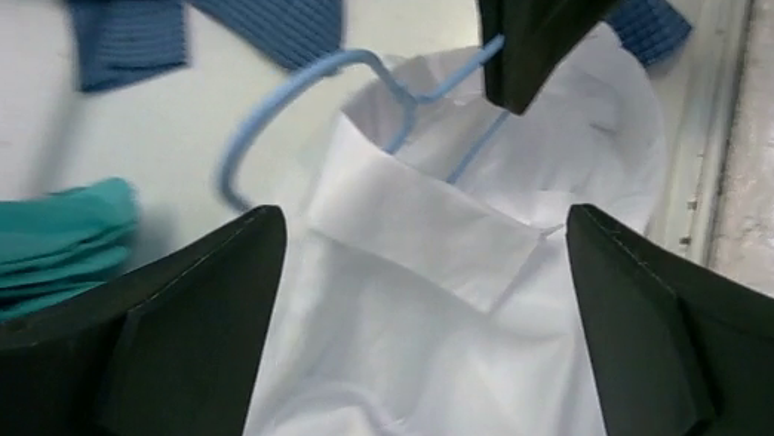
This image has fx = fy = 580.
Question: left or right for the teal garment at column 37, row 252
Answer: Left

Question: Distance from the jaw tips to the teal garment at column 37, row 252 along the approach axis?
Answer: 64 millimetres

